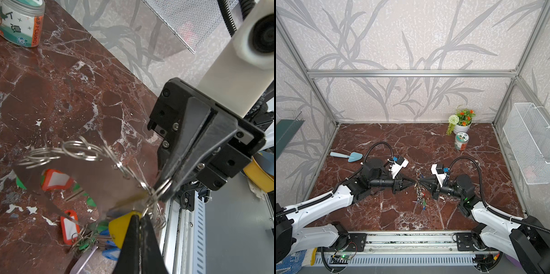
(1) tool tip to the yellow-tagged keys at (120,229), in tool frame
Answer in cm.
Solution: Move the gripper 1.2 cm to the left, 0.9 cm down and 0.4 cm forward.
